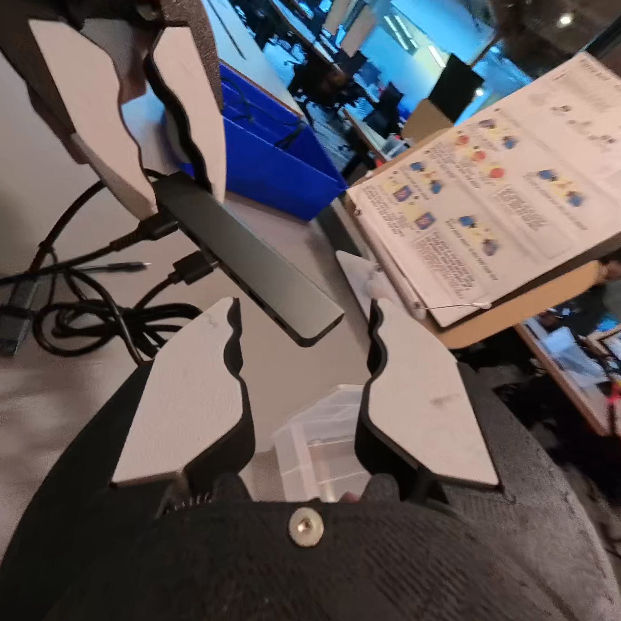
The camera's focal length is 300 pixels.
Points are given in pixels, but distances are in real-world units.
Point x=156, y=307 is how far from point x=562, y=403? 182.5 cm.
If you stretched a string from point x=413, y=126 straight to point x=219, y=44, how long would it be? 153.3 cm.
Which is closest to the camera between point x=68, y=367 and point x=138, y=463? Point x=138, y=463.
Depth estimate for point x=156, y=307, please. 14.1 cm.
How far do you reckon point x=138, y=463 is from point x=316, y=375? 31.7 cm.
